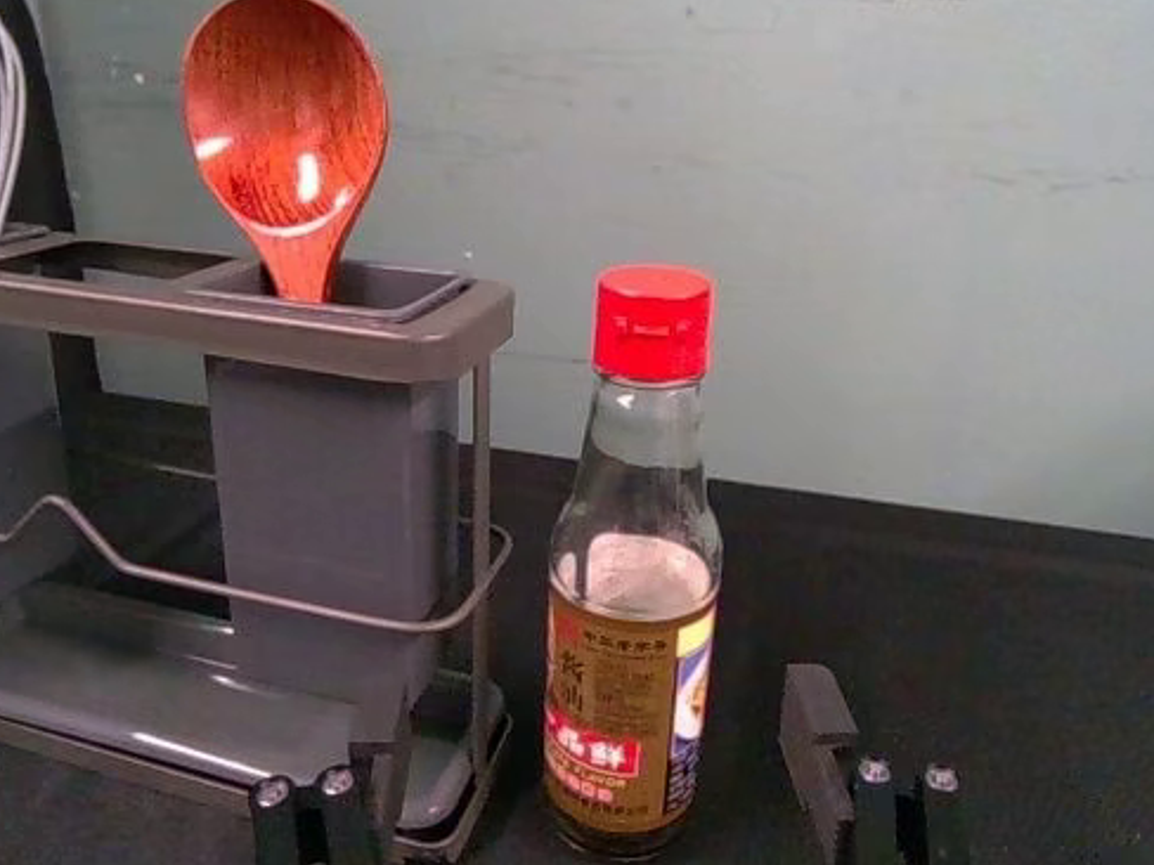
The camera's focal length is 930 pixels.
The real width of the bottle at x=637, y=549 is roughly 0.045 metres.
